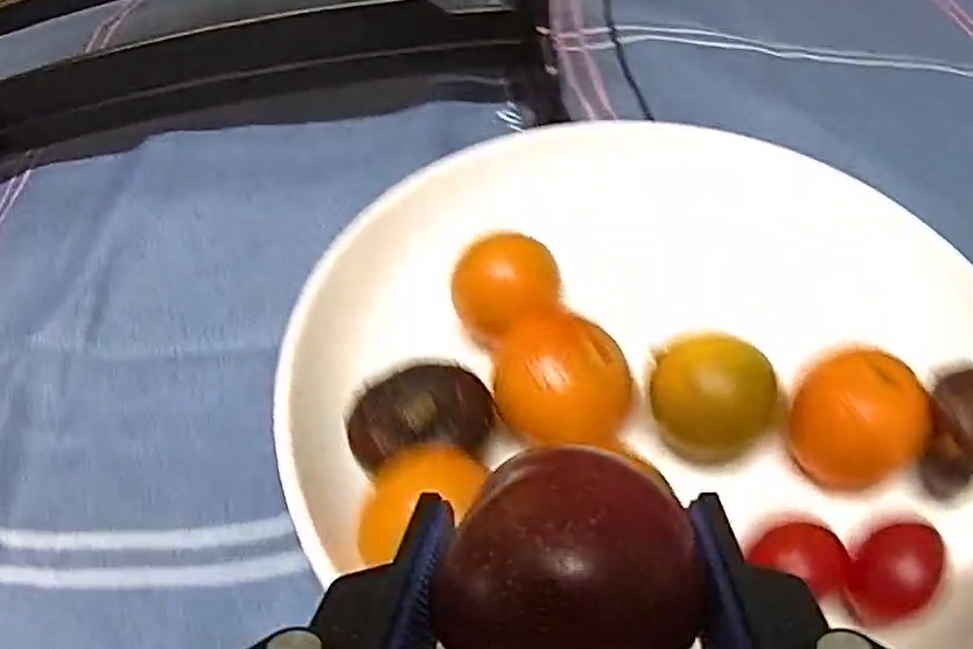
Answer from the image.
1. If your eyes travel up the frame, which of the greenish fruit at (712, 393) or the dark red plum is the final one they meet?
the greenish fruit
2. If a point cloud filter discards everything nearer than a cutoff distance, which of the dark red plum or the greenish fruit at (712, 393) could survive while the other is cut?
the greenish fruit
3. Subtracting the camera distance of the dark red plum from that of the greenish fruit at (712, 393), is the result positive or negative?
positive
4. If the photo is trimmed a little at a time from the bottom, which of the dark red plum or the greenish fruit at (712, 393) gets cut off first?
the dark red plum
